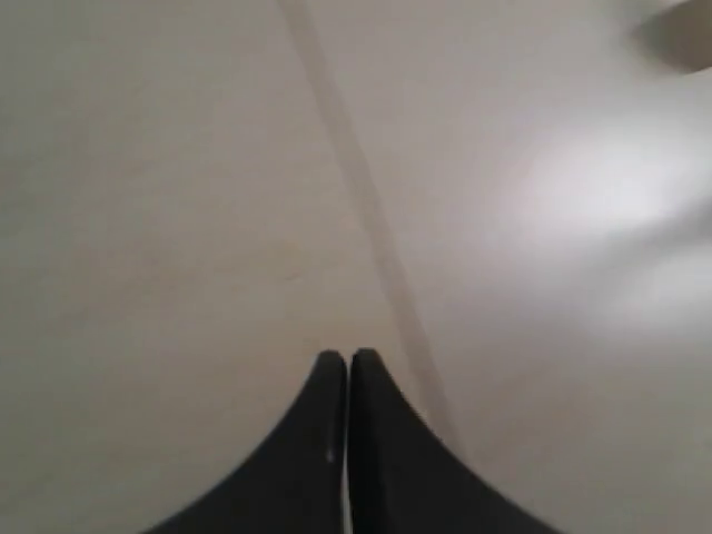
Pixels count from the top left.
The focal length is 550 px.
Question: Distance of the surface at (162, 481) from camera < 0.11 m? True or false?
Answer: False

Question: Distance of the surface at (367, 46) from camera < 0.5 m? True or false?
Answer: True

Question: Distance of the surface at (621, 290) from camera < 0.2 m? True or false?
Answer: False

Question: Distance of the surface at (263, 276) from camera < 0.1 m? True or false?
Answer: False

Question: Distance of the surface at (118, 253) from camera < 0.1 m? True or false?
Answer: False

